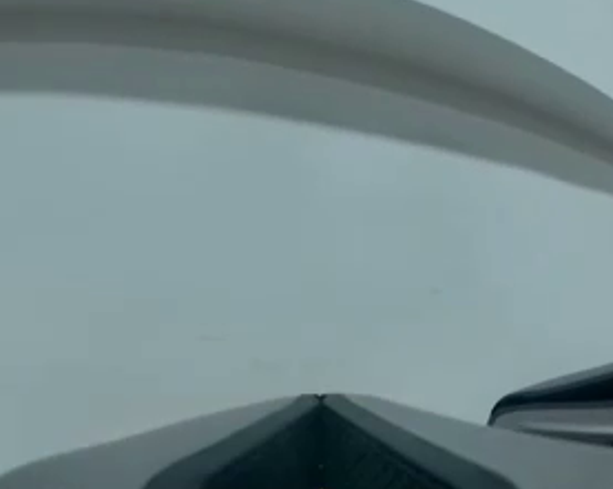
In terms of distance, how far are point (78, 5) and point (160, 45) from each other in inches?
6.15

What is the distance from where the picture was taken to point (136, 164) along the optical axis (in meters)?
0.438

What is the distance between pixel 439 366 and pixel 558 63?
600mm

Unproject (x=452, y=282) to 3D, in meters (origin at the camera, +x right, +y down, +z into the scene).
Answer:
(0.261, 0.070, 0.570)

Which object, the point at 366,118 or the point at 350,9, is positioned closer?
the point at 350,9

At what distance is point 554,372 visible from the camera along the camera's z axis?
64.1 cm

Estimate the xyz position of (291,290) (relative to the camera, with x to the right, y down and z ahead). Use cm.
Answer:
(-2.3, 6.9, 49.0)

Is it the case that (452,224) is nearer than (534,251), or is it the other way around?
(452,224)

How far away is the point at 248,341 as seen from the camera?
46.9cm

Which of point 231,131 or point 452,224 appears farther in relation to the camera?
point 452,224

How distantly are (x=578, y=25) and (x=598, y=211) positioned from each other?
1.574 ft

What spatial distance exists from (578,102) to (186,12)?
81.9 cm

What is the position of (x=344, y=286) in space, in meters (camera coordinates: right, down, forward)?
(0.058, 0.066, 0.513)

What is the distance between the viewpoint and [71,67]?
1.354ft

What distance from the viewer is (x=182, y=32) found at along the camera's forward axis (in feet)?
1.517

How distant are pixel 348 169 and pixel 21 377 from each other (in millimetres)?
587

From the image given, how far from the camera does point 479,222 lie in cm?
59.6

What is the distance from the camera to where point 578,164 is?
0.711 m

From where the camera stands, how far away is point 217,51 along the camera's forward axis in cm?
47.7

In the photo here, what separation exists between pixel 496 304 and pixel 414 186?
0.286m

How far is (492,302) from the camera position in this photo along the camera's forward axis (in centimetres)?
59.5
